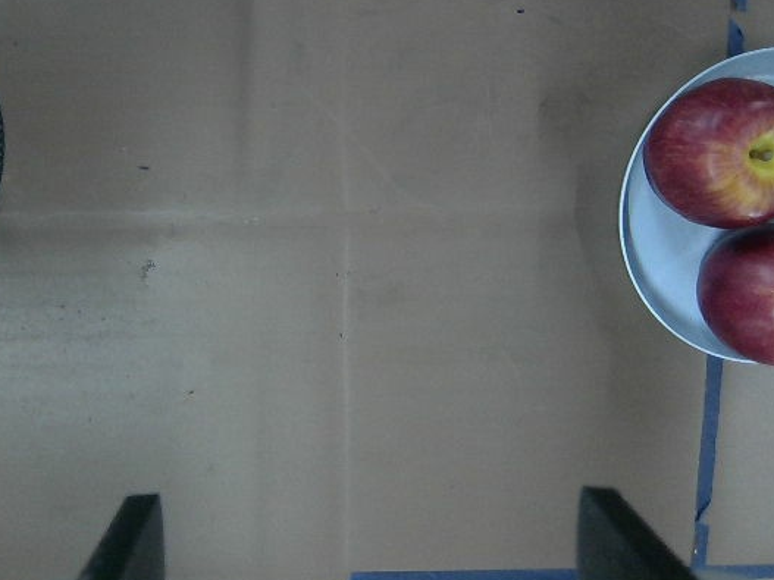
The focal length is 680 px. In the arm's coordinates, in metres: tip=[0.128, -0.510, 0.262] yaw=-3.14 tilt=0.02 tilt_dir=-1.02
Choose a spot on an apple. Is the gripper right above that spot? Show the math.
Apple: pixel (713, 151)
Where the gripper would land: (341, 323)
Gap right in the picture: about 0.185 m
Gap up in the picture: about 0.096 m
Picture right, in the arm's axes = (cos(yaw), sin(yaw)) = (cos(-3.14), sin(-3.14)) = (-1.000, -0.002)
Picture up, in the arm's axes = (-sin(yaw), cos(yaw)) = (0.002, -1.000)
Move = gap right * picture right + gap up * picture up = 0.185 * (-1.000, -0.002) + 0.096 * (0.002, -1.000) = (-0.185, -0.096) m
Target = tip + move = (0.128, -0.510) + (-0.185, -0.096) = (-0.057, -0.606) m
Distance to move = sqrt((-0.185)^2 + (-0.096)^2) = 0.208 m
Lined up (within 0.02 m)? 0.208 >= 0.02, so no
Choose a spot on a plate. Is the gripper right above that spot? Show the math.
Plate: pixel (663, 245)
Where the gripper would land: (341, 323)
Gap right in the picture: about 0.192 m
Gap up in the picture: about 0.046 m
Picture right, in the arm's axes = (cos(yaw), sin(yaw)) = (cos(-3.14), sin(-3.14)) = (-1.000, -0.002)
Picture up, in the arm's axes = (-sin(yaw), cos(yaw)) = (0.002, -1.000)
Move = gap right * picture right + gap up * picture up = 0.192 * (-1.000, -0.002) + 0.046 * (0.002, -1.000) = (-0.192, -0.046) m
Target = tip + move = (0.128, -0.510) + (-0.192, -0.046) = (-0.064, -0.556) m
Distance to move = sqrt((-0.192)^2 + (-0.046)^2) = 0.197 m
Lined up (within 0.02 m)? 0.197 >= 0.02, so no
